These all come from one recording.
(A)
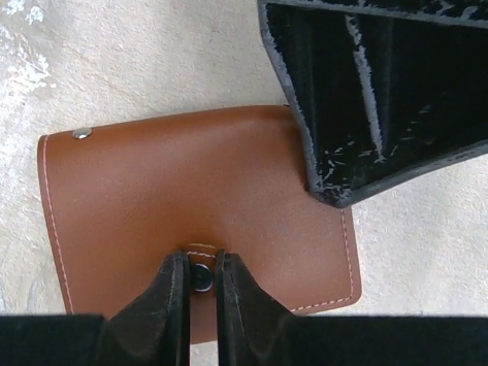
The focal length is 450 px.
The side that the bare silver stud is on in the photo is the left.
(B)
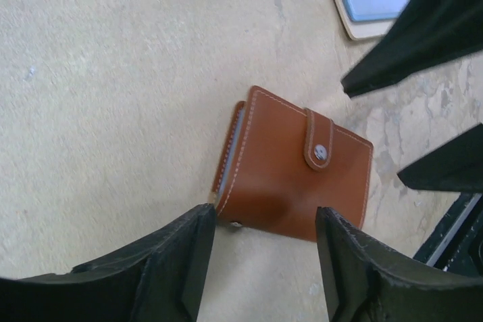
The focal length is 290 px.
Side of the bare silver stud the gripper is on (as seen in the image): left
